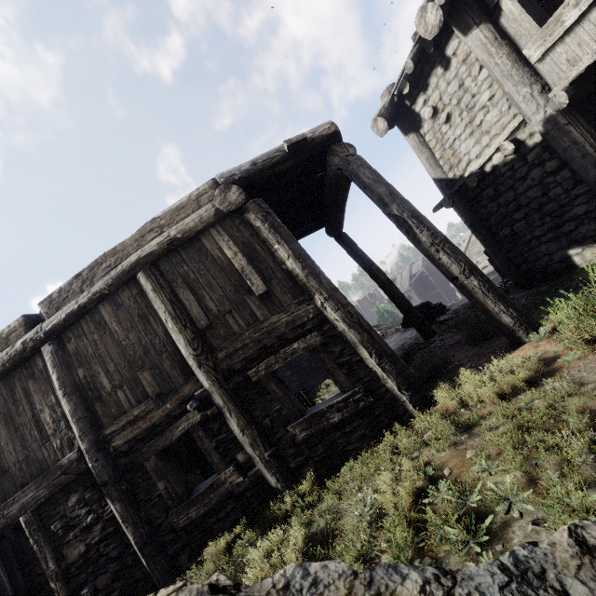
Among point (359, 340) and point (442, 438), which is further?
point (359, 340)

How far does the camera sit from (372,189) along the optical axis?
530cm

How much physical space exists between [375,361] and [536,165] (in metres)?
5.31

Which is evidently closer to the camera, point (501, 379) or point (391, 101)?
point (501, 379)

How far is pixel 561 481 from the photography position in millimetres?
2246

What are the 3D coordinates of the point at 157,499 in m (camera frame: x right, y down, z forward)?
(-2.37, 3.40, 5.03)

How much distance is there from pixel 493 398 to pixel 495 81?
6.15 metres

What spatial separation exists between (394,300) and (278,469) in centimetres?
642

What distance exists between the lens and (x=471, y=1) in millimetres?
5688

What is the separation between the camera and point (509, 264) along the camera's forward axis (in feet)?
24.8

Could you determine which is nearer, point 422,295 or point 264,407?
point 264,407

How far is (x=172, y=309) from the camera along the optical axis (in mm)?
5395

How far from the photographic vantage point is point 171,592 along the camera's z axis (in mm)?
1062

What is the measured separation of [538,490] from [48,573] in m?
7.39

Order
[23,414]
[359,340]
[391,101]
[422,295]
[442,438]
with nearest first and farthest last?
[442,438]
[359,340]
[23,414]
[391,101]
[422,295]

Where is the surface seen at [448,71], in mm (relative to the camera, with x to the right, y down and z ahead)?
(3373, -5086, 6684)

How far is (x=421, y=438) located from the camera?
160 inches

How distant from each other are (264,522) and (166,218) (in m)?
5.46

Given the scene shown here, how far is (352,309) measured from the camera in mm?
5059

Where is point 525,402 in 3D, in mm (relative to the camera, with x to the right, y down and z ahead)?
(2515, 1157, 3291)

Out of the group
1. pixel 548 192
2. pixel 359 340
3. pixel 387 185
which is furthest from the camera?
pixel 548 192

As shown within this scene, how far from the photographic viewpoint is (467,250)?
28.5 meters

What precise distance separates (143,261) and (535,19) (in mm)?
8168
